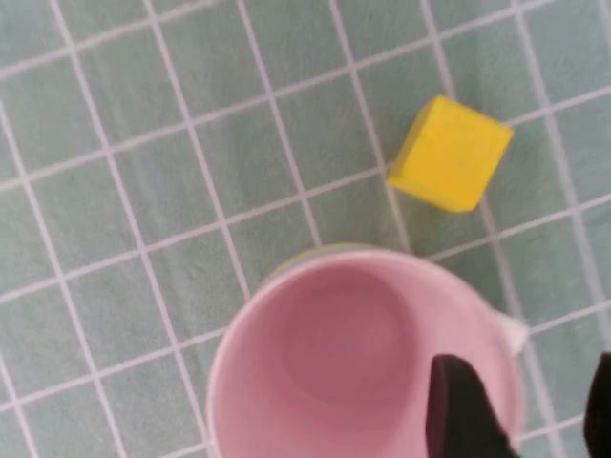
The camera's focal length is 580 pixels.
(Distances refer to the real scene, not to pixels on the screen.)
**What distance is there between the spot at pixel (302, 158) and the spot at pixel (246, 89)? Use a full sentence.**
The Euclidean distance from the spot at pixel (302, 158) to the spot at pixel (246, 89) measures 4 cm.

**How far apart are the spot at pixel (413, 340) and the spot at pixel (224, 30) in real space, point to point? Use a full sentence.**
Measured point to point, the spot at pixel (413, 340) and the spot at pixel (224, 30) are 17 cm apart.

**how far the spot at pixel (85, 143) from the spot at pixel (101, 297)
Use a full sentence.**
distance from the spot at pixel (85, 143) to the spot at pixel (101, 297) is roughly 7 cm

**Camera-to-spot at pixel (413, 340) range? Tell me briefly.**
The depth of the spot at pixel (413, 340) is 27 cm.

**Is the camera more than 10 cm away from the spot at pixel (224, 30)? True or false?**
True

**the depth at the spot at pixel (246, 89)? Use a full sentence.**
Looking through the camera, the spot at pixel (246, 89) is about 28 cm away.

